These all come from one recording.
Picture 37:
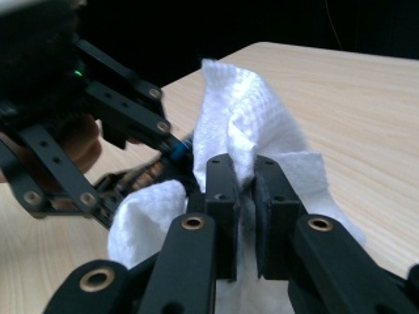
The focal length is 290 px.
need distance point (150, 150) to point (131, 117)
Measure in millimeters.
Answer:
roughly 226 mm
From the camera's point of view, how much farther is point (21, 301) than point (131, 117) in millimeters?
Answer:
roughly 86 mm
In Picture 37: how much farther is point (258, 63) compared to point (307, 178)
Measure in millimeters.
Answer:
roughly 402 mm
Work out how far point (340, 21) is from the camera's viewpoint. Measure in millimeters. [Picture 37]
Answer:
roughly 1075 mm
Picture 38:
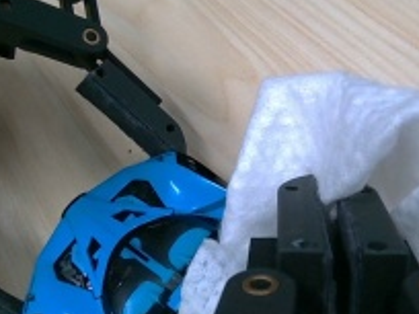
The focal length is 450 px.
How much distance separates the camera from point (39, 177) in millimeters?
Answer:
roughly 187 mm
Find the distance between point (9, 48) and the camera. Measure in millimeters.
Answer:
roughly 160 mm
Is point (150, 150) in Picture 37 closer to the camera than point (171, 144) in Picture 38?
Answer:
no
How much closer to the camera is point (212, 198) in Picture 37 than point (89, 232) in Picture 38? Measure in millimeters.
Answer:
65 mm
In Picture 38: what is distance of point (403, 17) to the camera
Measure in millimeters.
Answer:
roughly 187 mm
